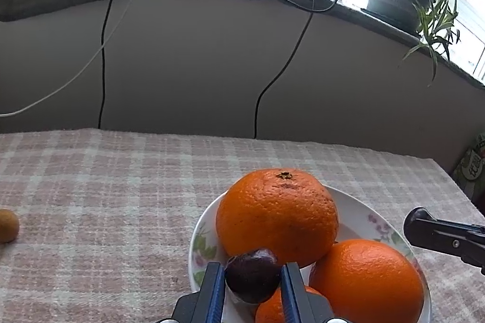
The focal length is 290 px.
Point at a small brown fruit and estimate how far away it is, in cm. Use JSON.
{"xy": [4, 225], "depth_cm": 15.2}
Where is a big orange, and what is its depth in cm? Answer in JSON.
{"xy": [278, 216], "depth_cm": 15.0}
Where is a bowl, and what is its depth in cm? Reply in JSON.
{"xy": [373, 219], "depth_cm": 24.0}
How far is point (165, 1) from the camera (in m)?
0.309
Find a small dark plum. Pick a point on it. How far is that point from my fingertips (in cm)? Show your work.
Where the fingertips would meet: pixel (252, 272), depth ~ 13.1 cm
Small dark plum: pixel (252, 276), depth ~ 11.2 cm
Ahead = object depth - fingertip depth = 11.2 - 13.1 = -1.9 cm
Right of the fingertips ~ 0.0 cm
Down from the fingertips ~ -0.3 cm
Straight-line distance = sqrt(ahead**2 + right**2 + down**2) = sqrt((-1.9)**2 + 0.0**2 + (-0.3)**2) = 1.9 cm
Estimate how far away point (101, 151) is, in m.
0.259
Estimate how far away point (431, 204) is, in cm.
35.3
